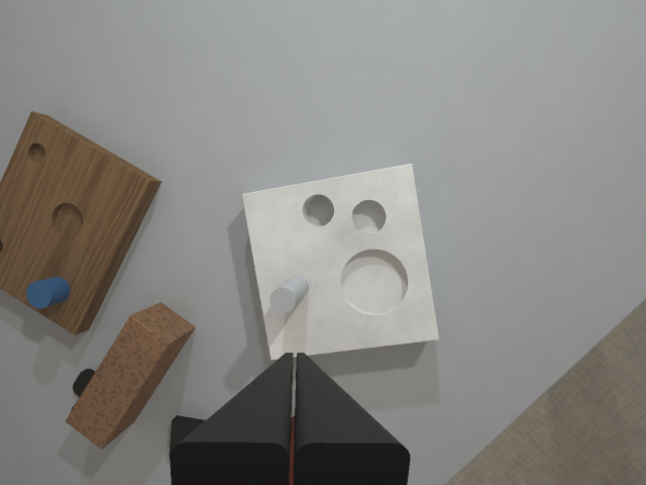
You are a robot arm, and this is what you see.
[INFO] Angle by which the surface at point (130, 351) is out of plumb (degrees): 90 deg
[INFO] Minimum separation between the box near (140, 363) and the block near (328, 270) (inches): 2.5 inches
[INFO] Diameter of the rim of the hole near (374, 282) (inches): 1.8 inches
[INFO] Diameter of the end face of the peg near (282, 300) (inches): 0.6 inches
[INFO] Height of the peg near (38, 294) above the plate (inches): 0.8 inches
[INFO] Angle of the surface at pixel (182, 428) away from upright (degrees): 90 deg
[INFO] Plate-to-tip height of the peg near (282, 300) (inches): 1.9 inches
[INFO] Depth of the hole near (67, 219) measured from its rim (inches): 0.2 inches
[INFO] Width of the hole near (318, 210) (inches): 0.8 inches
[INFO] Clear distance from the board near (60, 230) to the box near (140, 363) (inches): 1.5 inches
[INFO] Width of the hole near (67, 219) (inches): 1.0 inches
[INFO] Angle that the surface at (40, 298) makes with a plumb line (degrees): 90 deg
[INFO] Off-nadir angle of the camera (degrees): 9 deg
